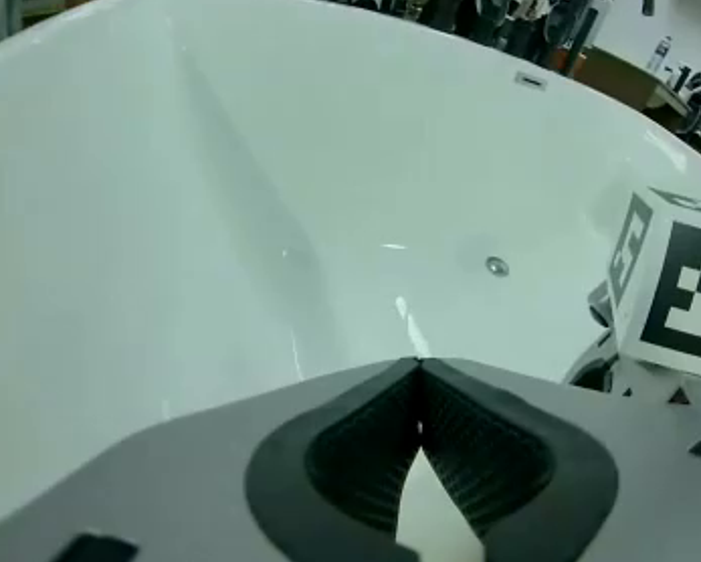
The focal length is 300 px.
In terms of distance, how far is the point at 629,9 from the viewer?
244.6 centimetres

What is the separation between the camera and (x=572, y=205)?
833 mm

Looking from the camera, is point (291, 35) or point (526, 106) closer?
point (291, 35)

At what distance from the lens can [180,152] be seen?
1.092ft

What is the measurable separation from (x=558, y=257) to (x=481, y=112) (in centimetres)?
52.5

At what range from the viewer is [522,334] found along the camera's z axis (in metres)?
0.589

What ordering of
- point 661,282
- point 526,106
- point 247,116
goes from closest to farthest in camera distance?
point 661,282 < point 247,116 < point 526,106

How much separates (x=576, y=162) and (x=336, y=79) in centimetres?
76.4

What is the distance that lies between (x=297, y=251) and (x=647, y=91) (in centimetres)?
170.6

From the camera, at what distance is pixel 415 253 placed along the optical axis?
0.683 metres

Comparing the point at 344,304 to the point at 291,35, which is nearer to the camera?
the point at 291,35

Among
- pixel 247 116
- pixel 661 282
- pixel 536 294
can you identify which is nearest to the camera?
pixel 661 282

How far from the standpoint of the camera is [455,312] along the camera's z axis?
0.601 meters

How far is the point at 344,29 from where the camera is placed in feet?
1.168

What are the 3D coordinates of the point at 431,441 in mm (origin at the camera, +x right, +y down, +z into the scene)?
(28, 61, 109)

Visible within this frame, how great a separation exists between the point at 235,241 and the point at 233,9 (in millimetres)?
314

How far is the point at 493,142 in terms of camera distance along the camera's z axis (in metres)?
0.571

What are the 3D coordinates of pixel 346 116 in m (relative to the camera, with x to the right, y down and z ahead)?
(-0.015, -0.267, 0.454)

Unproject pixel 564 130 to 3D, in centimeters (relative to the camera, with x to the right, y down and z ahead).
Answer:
(55.6, -38.0, 60.3)

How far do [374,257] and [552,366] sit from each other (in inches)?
17.29

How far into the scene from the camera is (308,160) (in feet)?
1.612

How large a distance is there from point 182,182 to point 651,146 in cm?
131.8
